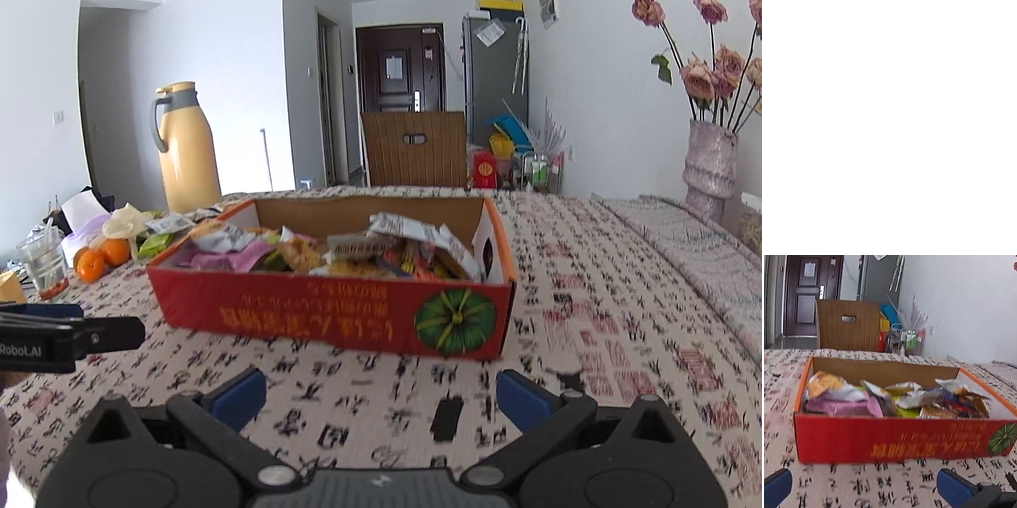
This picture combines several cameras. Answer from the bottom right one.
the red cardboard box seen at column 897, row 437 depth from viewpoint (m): 0.26
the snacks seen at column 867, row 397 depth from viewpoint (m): 0.30
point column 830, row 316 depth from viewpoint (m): 1.22
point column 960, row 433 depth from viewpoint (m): 0.28
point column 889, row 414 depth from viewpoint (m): 0.33
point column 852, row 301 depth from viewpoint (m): 1.31
